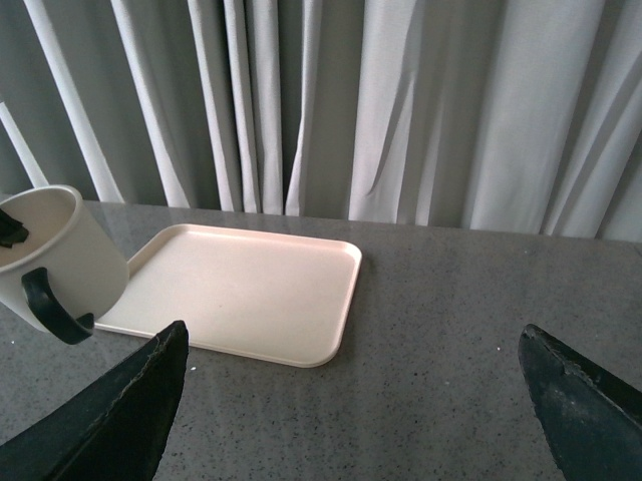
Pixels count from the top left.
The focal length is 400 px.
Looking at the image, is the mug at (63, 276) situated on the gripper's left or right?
Left
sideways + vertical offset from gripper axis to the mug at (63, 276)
7.4 in to the left / 3.4 in down
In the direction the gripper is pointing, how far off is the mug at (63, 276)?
About 6.0 in
